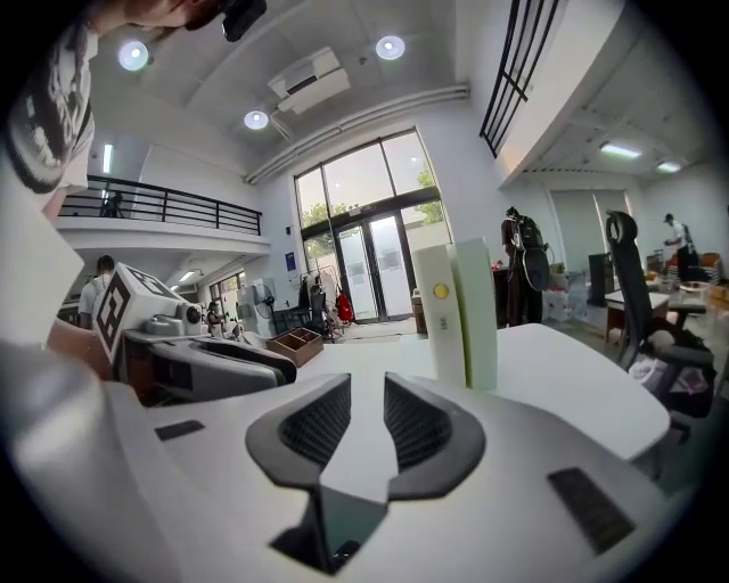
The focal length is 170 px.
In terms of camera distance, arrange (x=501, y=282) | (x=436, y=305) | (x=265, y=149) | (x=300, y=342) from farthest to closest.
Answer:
1. (x=265, y=149)
2. (x=501, y=282)
3. (x=300, y=342)
4. (x=436, y=305)

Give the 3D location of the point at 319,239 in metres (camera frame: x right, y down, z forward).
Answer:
(-1.138, -1.196, 4.227)

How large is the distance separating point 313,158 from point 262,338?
14.750ft

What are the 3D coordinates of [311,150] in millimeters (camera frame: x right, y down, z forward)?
(-1376, -3561, 3703)

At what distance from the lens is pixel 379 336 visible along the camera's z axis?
302.9 centimetres

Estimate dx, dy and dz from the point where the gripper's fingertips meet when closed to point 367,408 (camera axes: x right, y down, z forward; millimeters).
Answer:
(15, 223, 233)

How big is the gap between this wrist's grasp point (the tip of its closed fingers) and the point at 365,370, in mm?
472

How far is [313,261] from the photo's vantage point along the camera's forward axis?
4.33 m

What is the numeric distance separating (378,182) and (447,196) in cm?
158.5

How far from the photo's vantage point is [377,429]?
10.62 inches

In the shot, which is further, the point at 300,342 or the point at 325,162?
the point at 325,162

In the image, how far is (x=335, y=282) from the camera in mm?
3913

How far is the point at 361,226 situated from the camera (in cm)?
382.4

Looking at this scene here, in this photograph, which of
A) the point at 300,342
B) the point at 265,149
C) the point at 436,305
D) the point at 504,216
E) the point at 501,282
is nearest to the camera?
the point at 436,305

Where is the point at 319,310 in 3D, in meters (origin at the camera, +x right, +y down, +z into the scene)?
(-0.793, 0.428, 2.979)

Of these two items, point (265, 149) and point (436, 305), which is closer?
point (436, 305)

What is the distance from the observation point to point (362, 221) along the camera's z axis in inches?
149.39

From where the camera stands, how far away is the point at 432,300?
1.024ft

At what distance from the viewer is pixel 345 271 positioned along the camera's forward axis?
4.07 metres

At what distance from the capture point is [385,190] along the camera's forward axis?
11.754 feet

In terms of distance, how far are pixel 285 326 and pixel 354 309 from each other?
191.9 centimetres

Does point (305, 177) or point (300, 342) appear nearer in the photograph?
point (300, 342)

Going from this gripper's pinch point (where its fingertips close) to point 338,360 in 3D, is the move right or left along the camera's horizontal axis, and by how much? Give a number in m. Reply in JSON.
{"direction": "left", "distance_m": 0.092}

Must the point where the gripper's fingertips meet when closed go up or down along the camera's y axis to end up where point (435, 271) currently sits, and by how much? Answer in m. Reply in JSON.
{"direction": "up", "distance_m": 0.081}

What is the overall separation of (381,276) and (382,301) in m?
0.56

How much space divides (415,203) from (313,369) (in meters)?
3.70

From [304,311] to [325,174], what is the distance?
356.8 cm
